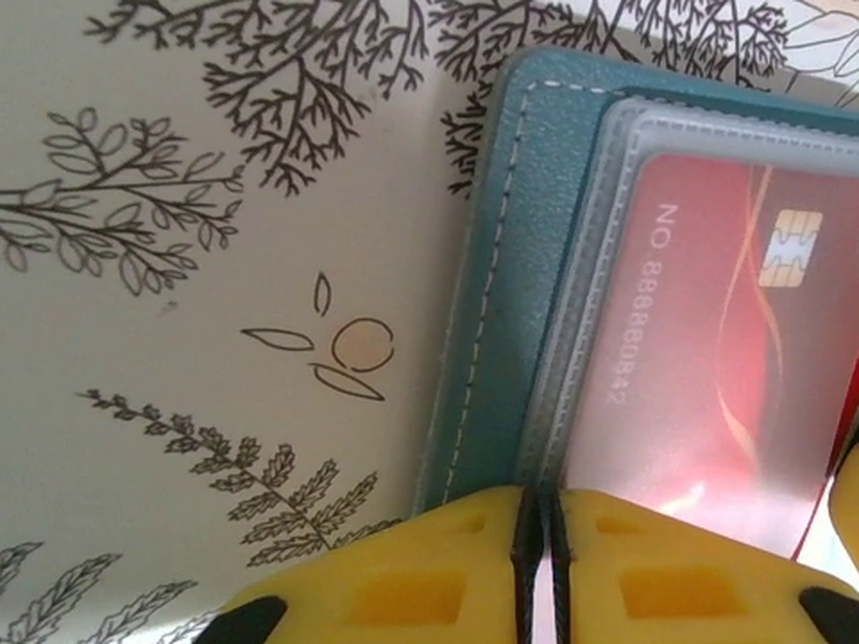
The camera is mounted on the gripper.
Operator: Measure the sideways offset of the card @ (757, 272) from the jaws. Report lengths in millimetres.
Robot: Right by 28 mm.
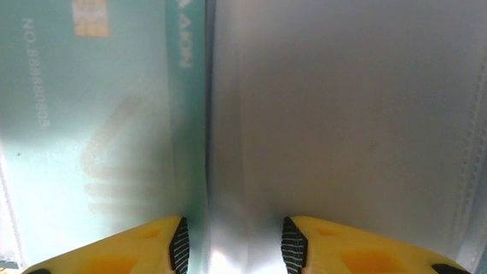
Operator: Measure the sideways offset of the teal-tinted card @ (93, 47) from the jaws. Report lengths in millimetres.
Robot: Left by 35 mm.
